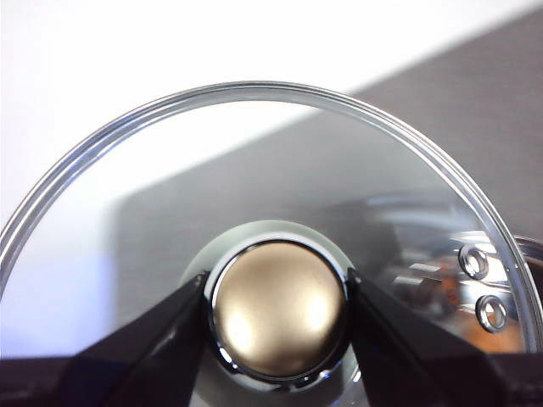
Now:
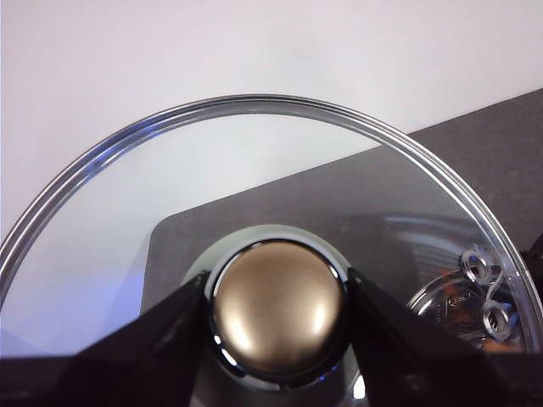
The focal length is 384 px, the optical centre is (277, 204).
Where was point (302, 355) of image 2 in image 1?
moved
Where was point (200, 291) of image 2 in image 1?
on the gripper
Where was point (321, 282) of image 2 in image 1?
moved
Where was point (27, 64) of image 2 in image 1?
out of view
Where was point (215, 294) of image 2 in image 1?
moved
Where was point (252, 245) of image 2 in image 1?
moved
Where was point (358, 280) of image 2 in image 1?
on the gripper
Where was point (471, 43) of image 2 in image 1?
out of view
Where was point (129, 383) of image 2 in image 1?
on the gripper
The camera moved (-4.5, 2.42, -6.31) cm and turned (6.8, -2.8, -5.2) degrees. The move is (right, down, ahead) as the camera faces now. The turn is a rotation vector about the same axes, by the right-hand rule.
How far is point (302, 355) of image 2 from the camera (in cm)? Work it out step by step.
Same point in image 1: it moved, so can't triangulate
Depth ≈ 10.7 cm
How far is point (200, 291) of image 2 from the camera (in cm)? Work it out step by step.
Same point in image 1: it moves with the camera, so can't triangulate
Depth ≈ 11.4 cm
